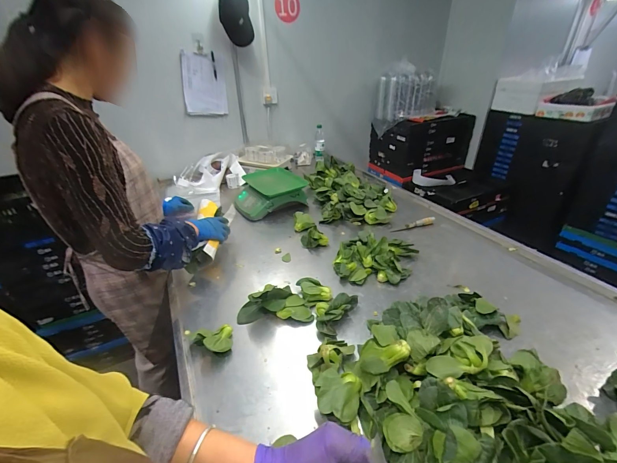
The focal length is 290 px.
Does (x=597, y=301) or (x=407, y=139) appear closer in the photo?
(x=597, y=301)

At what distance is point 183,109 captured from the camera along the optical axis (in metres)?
1.475

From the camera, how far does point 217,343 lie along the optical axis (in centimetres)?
67.2

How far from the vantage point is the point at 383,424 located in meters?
0.487

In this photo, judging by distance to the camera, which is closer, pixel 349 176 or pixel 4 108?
pixel 4 108

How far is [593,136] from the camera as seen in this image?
5.187 feet

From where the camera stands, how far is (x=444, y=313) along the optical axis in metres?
0.602

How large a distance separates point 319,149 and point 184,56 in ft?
2.841

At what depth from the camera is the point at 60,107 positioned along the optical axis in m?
0.580

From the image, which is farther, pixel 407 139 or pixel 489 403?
pixel 407 139

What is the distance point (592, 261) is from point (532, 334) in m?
1.469

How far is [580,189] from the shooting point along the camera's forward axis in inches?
65.22

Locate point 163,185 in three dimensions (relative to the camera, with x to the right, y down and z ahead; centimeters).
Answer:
(-75.0, -23.6, 152.5)

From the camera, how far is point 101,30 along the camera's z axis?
0.618 metres

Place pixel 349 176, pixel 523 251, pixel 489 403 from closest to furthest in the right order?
pixel 489 403
pixel 523 251
pixel 349 176

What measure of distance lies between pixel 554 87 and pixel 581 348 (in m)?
1.726

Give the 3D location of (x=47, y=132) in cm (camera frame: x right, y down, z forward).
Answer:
(-49.9, -18.9, 56.4)

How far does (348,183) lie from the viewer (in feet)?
4.366

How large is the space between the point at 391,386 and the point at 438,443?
0.106m

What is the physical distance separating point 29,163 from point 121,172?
161 mm

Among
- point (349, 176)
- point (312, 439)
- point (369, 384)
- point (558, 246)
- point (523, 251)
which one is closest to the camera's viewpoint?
point (312, 439)

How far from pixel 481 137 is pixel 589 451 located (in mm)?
2138

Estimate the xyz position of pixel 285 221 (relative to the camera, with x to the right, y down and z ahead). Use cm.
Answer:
(-9.5, -4.3, 122.1)
